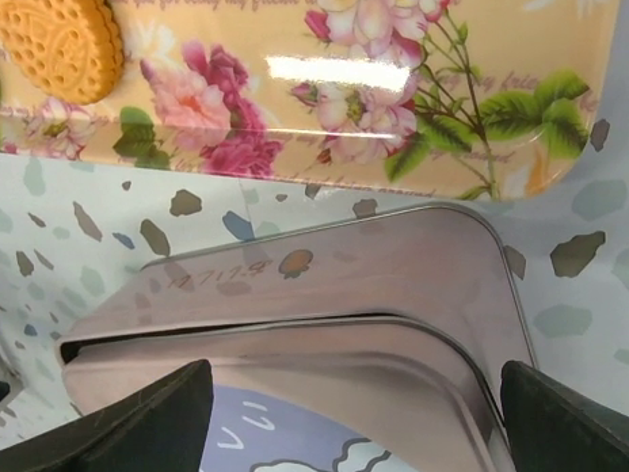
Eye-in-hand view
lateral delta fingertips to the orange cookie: 0.098 m left
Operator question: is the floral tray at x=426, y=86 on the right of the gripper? Yes
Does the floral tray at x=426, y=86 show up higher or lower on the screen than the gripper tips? Higher
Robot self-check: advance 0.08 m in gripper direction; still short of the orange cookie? Yes
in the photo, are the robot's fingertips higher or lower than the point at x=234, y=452 Higher
